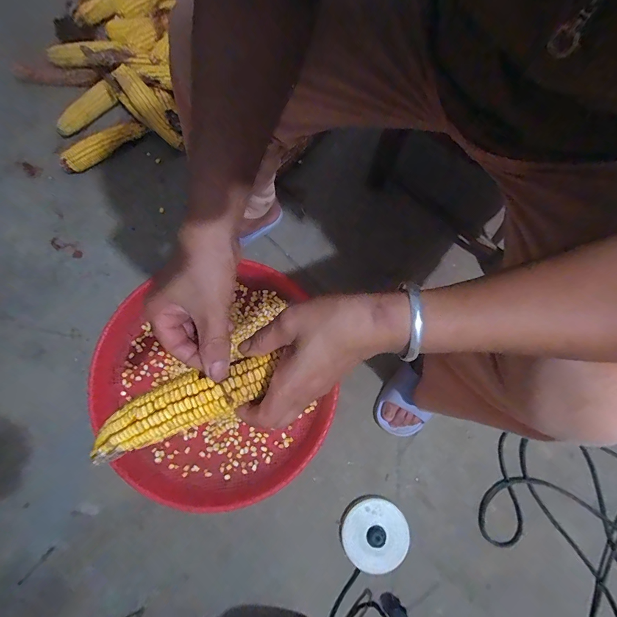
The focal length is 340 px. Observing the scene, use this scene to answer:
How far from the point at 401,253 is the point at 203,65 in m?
0.613

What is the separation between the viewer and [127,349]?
27.58 inches

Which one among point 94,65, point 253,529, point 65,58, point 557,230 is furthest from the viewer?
point 65,58

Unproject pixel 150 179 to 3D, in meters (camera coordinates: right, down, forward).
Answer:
(-0.373, -0.303, 0.794)

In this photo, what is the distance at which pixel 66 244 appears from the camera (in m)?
0.764

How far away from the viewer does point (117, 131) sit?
788 millimetres

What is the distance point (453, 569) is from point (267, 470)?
0.402m

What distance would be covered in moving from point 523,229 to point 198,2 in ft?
1.219

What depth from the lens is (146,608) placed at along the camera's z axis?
0.609m

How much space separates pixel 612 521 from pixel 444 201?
733mm

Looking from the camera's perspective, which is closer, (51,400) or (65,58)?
(51,400)

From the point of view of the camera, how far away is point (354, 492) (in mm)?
669

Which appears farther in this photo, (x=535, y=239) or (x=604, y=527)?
(x=604, y=527)

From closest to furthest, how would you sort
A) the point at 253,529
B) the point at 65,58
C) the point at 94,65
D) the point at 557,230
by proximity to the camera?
the point at 557,230
the point at 253,529
the point at 94,65
the point at 65,58

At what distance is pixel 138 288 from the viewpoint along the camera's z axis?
703mm

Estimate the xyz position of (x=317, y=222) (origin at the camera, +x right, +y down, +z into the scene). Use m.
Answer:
(0.020, -0.203, 0.791)

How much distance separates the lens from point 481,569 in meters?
0.648

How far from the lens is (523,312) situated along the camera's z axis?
22.7 cm

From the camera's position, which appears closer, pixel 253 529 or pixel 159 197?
pixel 253 529

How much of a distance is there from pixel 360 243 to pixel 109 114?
0.704 meters

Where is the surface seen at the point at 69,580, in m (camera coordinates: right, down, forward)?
(-0.437, 0.497, 0.616)

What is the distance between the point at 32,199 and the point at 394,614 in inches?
44.26

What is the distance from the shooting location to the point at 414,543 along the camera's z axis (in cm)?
64.6
